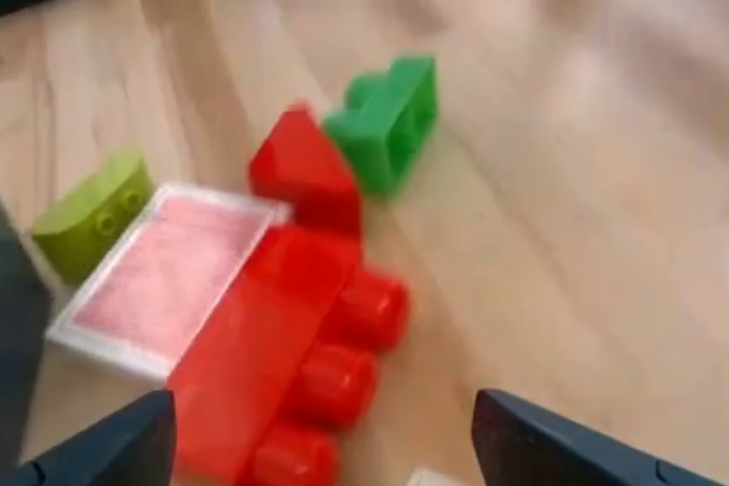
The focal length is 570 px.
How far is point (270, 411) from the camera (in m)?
0.17
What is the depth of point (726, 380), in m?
0.18
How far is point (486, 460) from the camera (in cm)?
10.2
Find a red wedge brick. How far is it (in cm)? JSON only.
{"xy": [305, 157], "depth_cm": 23.3}
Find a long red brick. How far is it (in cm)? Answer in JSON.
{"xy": [296, 377], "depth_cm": 17.9}
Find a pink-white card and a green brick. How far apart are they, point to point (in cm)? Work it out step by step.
Pink-white card: at (164, 277), depth ≈ 22.7 cm
Green brick: at (392, 114), depth ≈ 24.6 cm
Difference in the image plane ≈ 12.0 cm
Depth difference = 24.6 - 22.7 = 1.9 cm
Total distance = sqrt(difference in the image plane^2 + depth difference^2) = sqrt(12.0^2 + 1.9^2) = 12.1 cm
